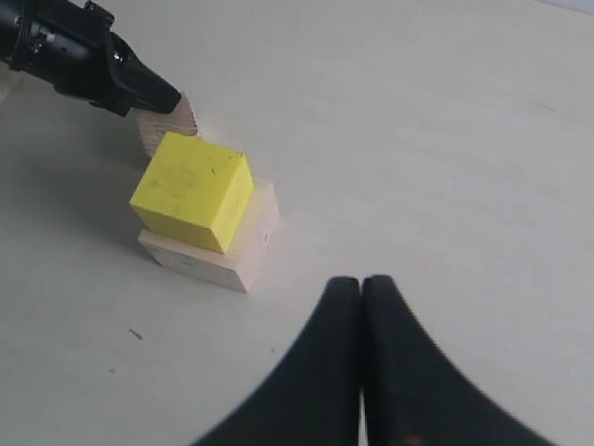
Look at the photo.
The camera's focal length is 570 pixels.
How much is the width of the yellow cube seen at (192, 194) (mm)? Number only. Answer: 78
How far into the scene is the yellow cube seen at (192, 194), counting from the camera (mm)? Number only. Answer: 395
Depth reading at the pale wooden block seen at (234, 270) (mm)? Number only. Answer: 438
